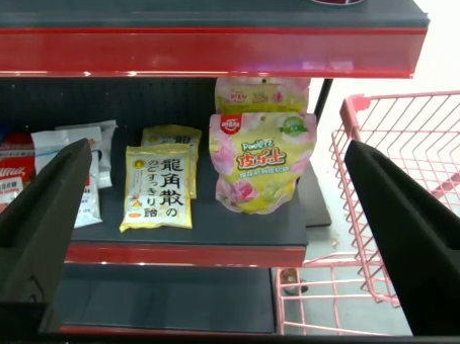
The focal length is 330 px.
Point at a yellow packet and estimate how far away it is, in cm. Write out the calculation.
Position in the image: (157, 163)
Edge pixels: (126, 188), (187, 186)
Size in the image = √((187 − 126)² + (188 − 186)²) = 61 px
True size ≈ 11.8 cm
Distance from the camera = focal length × true size ÷ size in the image = 330 × 11.8 ÷ 61 = 63.8 cm
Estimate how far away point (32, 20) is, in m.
0.270
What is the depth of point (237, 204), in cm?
61.0
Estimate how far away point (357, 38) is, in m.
0.260
